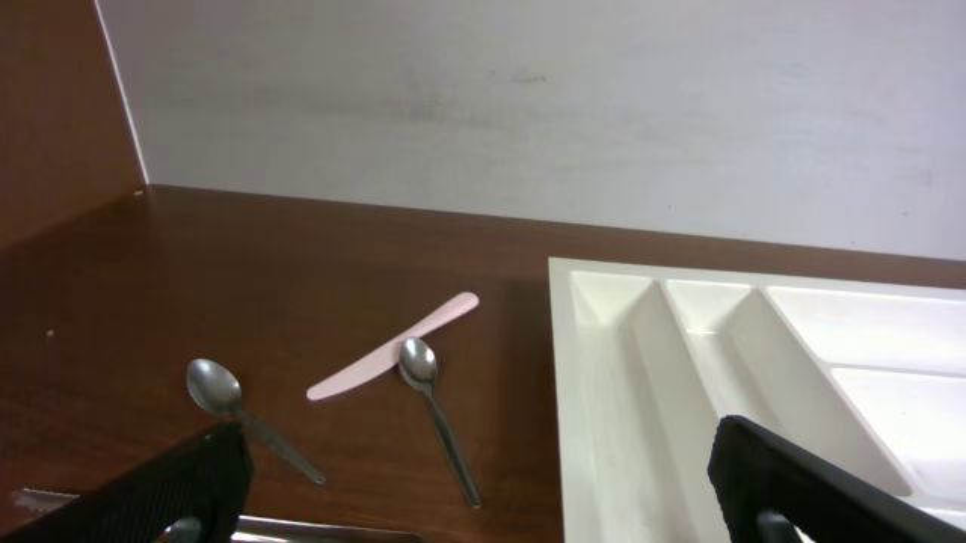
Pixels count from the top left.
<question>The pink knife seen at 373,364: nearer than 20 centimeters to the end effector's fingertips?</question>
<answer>no</answer>
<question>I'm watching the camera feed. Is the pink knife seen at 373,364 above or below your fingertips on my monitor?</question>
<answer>above</answer>
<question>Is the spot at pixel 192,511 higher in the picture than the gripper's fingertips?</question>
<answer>no</answer>
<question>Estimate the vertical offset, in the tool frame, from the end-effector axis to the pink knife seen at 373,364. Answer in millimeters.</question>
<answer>down: 151 millimeters</answer>
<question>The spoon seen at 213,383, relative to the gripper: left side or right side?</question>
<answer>left</answer>
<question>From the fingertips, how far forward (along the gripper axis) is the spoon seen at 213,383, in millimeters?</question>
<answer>184 millimeters</answer>
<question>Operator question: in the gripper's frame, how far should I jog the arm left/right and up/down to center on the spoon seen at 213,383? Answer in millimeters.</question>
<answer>left: 178 millimeters and down: 134 millimeters</answer>
